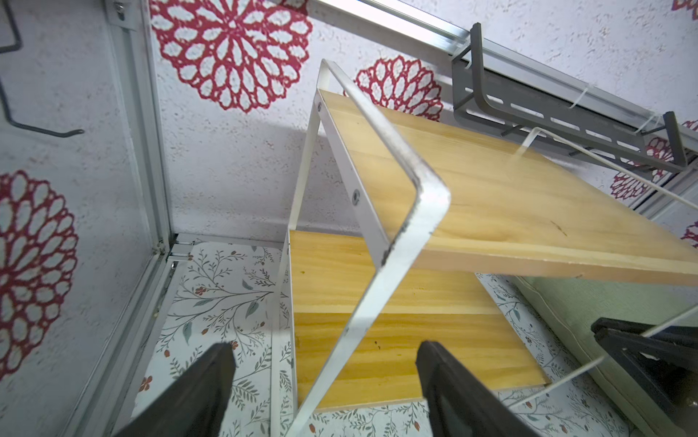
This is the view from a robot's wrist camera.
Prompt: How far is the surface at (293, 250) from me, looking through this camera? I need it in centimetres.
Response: 30.6

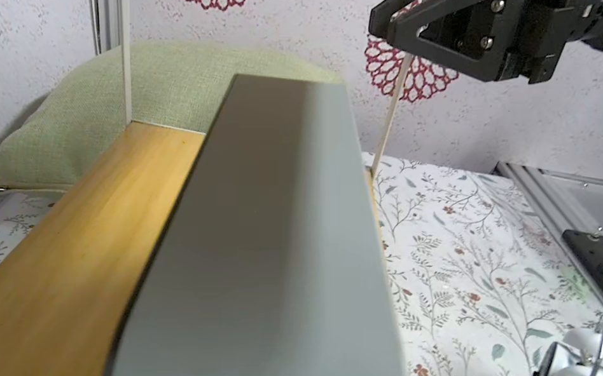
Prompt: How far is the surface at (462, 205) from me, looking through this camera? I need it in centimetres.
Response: 65.8

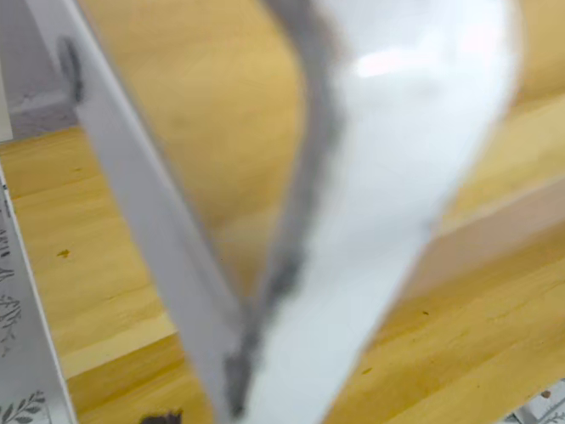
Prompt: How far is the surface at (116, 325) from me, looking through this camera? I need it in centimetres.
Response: 21.9

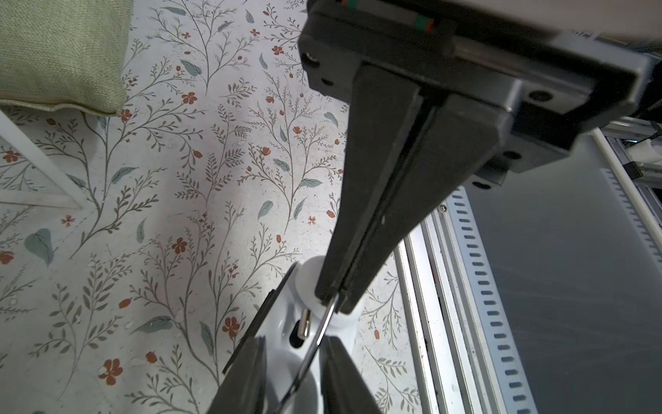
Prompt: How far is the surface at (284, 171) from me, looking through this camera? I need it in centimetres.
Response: 31.0

